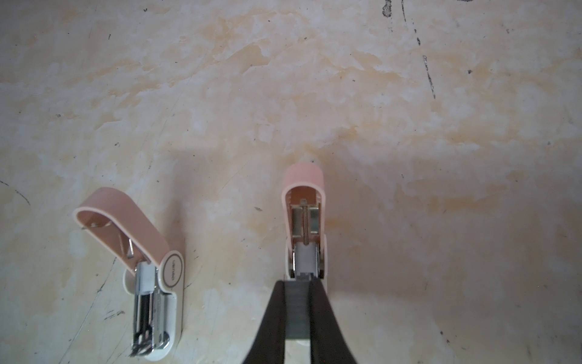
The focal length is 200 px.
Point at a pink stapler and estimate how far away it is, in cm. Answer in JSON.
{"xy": [108, 214], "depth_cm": 10.6}
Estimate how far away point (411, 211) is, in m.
0.155
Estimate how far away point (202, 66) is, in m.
0.204
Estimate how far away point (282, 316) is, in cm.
7.2
